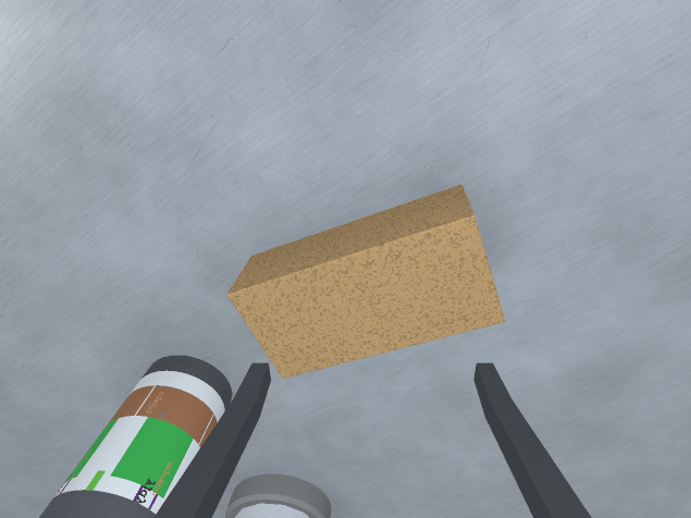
**Please tell me the depth of the spot at (280, 217) as seen from the camera. Use a full sentence.**
The depth of the spot at (280, 217) is 9.0 in.

**Work out how far the bottle at (145, 444) is from the camera's viewpoint. Use a full sentence.**
From where the picture was taken, the bottle at (145, 444) is about 9.1 in away.

**Is the spot at (343, 497) farther from the camera than the spot at (622, 219), or is it the other way around? Use a full sentence.**
Seen from the camera, of the spot at (343, 497) and the spot at (622, 219) the further one is the spot at (343, 497).

**How much extra distance from the camera does the spot at (671, 391) have compared with the spot at (472, 5)? Use a full sentence.**
The additional distance from the camera to the spot at (671, 391), beyond the spot at (472, 5), is 3.5 in.

**Based on this photo, what's the distance between the spot at (472, 5) and the box at (370, 285)? Use a full sentence.**
The segment joining the spot at (472, 5) and the box at (370, 285) has a length of 5.1 in.

**Tell me the distance from the camera to the box at (370, 285). Use a full sentence.**
The box at (370, 285) has a depth from the camera of 7.6 in.

